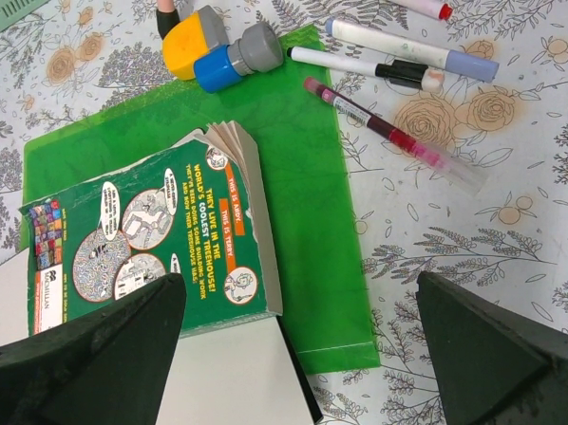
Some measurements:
Q1. If I pad the canvas so the book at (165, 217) ends up centred, which side needs the extra padding, left or right?
A1. Left

Q2. With pixel columns counted from the left edge, is the book's column minus the centre column negative or positive?
A2. Negative

Q3. To group a napkin with the yellow block at (184, 47), which side of the photo, right or left, should it be placed on?
A3. Left

